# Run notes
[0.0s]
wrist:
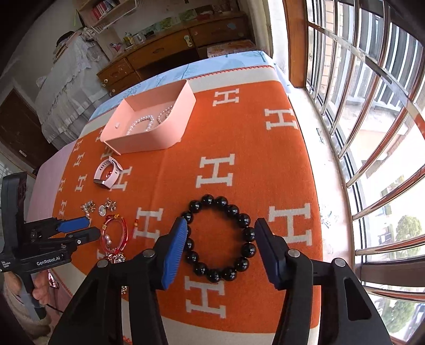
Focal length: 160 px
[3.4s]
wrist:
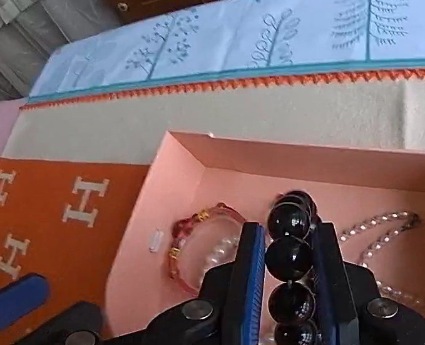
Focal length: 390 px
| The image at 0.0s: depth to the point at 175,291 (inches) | 6.1 |
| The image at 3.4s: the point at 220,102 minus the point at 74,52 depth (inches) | -7.3 |
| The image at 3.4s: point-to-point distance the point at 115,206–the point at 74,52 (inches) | 11.2 |
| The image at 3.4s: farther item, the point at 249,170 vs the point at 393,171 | point at 249,170 |
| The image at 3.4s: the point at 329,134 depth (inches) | 9.4 |
